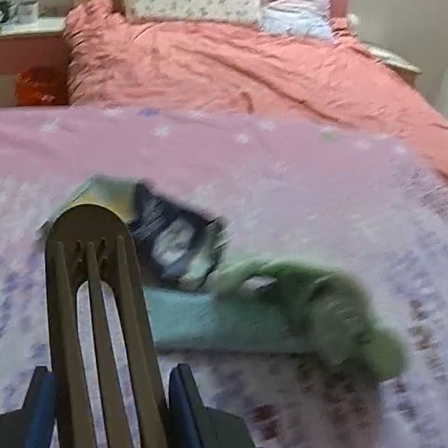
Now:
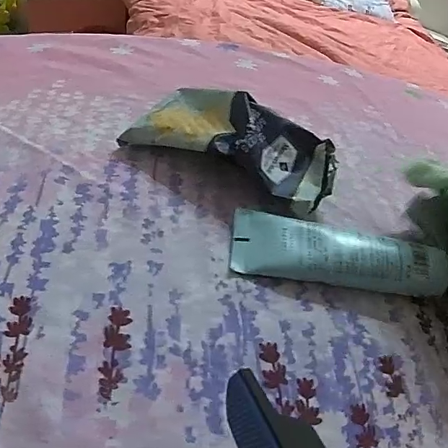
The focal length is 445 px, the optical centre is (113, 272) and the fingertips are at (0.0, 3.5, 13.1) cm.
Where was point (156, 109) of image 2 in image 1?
[72, 198]
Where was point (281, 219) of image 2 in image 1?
[172, 297]
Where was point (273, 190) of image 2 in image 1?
[164, 272]
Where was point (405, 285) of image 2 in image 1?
[281, 344]
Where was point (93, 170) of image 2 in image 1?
[19, 260]
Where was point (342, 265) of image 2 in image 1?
[224, 333]
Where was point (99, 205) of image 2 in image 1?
[23, 294]
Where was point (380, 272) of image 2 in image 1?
[257, 335]
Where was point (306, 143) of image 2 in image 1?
[200, 223]
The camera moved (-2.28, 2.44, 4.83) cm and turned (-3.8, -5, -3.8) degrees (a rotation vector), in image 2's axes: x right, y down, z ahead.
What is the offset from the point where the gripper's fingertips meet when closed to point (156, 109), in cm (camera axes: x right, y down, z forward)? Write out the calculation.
Same point in image 1: (72, 198)
Lens distortion: too large to triangulate
Depth ~ 24.5 cm
Right of the camera ~ 2.5 cm
Down from the camera ~ -9.5 cm
Offset = (right, down, depth) - fingertips = (2.5, -9.5, 24.5) - (0.0, 3.5, 13.1) = (2.5, -13.0, 11.4) cm
Between the fingers? no
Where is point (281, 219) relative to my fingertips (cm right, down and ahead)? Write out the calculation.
Same point in image 1: (172, 297)
Lens distortion: too large to triangulate
Depth ~ 18.8 cm
Right of the camera ~ 7.5 cm
Down from the camera ~ -2.4 cm
Offset = (right, down, depth) - fingertips = (7.5, -2.4, 18.8) - (0.0, 3.5, 13.1) = (7.5, -5.9, 5.7) cm
Between the fingers? no
